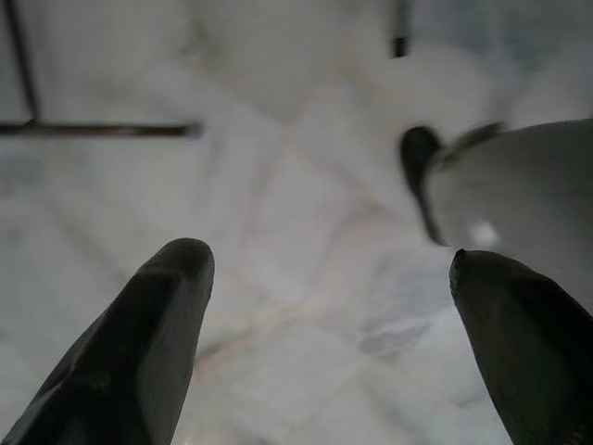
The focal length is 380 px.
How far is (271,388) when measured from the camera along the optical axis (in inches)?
30.21

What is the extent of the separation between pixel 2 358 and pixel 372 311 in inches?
35.02

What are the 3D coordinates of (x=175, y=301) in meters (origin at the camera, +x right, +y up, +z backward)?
(-0.023, -0.015, -0.070)

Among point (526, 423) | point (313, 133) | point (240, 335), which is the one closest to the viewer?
point (526, 423)

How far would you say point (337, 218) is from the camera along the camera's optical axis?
24.66 inches

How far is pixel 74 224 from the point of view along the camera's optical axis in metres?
0.818

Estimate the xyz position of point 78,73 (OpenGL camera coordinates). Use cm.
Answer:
(-47.2, 31.1, -80.0)

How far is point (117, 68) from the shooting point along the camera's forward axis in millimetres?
771

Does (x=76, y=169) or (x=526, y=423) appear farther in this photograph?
(x=76, y=169)

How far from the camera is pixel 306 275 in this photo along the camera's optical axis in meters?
0.664

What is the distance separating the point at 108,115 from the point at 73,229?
0.857 feet

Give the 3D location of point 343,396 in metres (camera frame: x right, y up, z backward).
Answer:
(0.087, -0.348, -0.735)

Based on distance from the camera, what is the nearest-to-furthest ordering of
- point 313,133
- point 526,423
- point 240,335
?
point 526,423 → point 313,133 → point 240,335

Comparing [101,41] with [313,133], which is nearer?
[313,133]

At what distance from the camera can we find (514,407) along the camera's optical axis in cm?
7.2

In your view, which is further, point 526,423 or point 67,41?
point 67,41

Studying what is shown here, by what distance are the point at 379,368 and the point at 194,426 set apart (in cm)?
45.0

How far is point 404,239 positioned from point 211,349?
44.4 cm

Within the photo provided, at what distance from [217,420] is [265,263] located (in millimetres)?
409

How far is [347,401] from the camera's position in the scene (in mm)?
737

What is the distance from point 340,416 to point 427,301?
0.314 meters

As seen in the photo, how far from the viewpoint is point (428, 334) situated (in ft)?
2.145

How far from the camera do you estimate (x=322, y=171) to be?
612 millimetres
